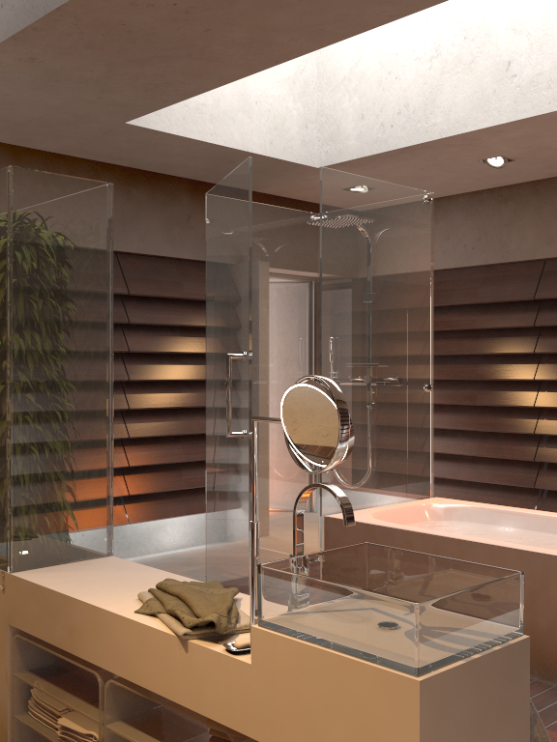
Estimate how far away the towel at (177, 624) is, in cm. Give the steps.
Edge pixels: (137, 598), (250, 624)
Actual size: about 28.3 cm
Size in pixels = sqrt((250 - 137)^2 + (624 - 598)^2) = 116 px
Focal length: about 860 px
Distance from the camera = focal length * actual size / size in pixels = 860 * 28.3 / 116 = 209.8 cm
